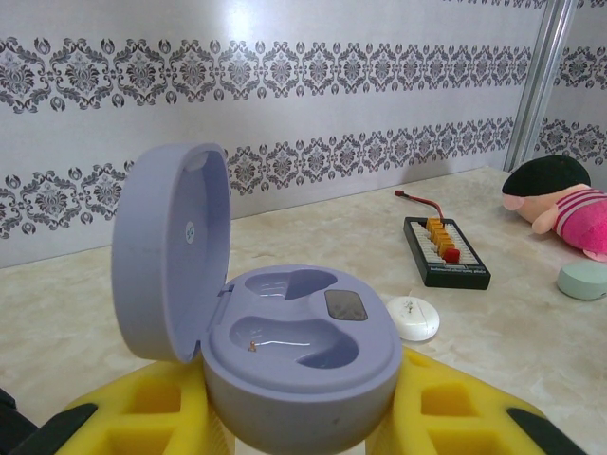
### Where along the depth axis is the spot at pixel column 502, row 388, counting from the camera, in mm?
Roughly 284 mm.

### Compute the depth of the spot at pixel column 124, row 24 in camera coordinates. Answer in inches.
Roughly 15.6 in.

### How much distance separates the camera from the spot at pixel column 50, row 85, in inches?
Roughly 15.1 in.

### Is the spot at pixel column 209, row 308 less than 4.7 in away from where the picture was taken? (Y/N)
Y.

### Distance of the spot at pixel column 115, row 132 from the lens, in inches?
Roughly 17.0 in.

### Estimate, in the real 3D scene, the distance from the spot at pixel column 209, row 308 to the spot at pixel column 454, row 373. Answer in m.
Roughly 0.055 m.

